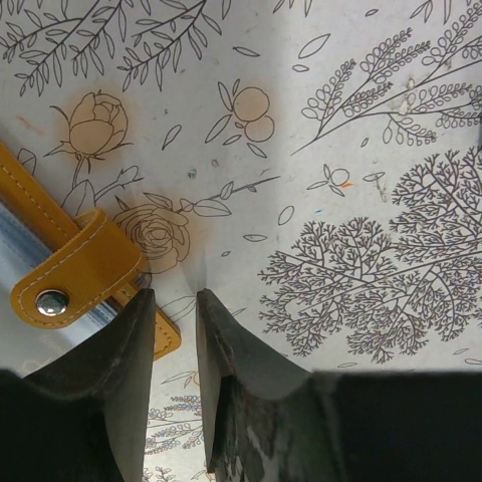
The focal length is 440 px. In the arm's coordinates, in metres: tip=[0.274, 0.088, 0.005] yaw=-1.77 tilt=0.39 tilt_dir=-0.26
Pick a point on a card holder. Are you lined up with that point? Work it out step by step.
Card holder: pixel (91, 266)
Where the gripper would land: (174, 291)
Offset right in the image ≈ -0.025 m
Offset up in the image ≈ 0.022 m
Image right, in the arm's axes = (cos(yaw), sin(yaw)) = (cos(-1.77), sin(-1.77)) = (-0.198, -0.980)
Image up, in the arm's axes = (-sin(yaw), cos(yaw)) = (0.980, -0.198)
Move = offset right × image right + offset up × image up = -0.025 × (-0.198, -0.980) + 0.022 × (0.980, -0.198) = (0.027, 0.020) m
Goal = tip + move = (0.274, 0.088) + (0.027, 0.020) = (0.301, 0.108) m
Distance to move = √(0.027² + 0.020²) = 0.034 m
Lined up (within 0.02 m)? 0.034 ≥ 0.02, so no
